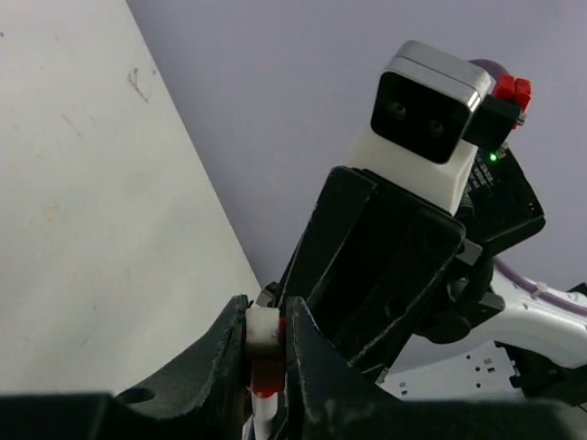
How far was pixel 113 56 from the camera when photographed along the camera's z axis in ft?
1.735

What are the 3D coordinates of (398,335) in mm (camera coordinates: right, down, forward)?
(50, 55, 205)

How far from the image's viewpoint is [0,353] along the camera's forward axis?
10.91 inches

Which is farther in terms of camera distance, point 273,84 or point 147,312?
point 273,84

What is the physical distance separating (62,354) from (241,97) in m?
0.486

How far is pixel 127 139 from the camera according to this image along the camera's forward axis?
0.506 metres

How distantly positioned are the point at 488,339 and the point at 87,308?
1.105ft

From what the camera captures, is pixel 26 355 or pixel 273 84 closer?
pixel 26 355

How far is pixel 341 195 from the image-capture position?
194 mm

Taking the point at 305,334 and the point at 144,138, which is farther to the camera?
the point at 144,138

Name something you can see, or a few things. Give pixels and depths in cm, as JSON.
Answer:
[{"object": "pen cap", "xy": [266, 342], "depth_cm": 11.4}]

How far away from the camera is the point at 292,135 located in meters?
0.721

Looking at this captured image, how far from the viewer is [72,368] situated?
32.9 centimetres

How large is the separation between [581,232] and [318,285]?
75.3cm

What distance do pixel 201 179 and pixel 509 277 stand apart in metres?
0.456

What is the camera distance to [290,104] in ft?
2.293

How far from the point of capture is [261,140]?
72.7cm

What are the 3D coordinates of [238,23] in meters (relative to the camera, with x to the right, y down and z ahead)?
(-0.082, -0.292, 0.652)
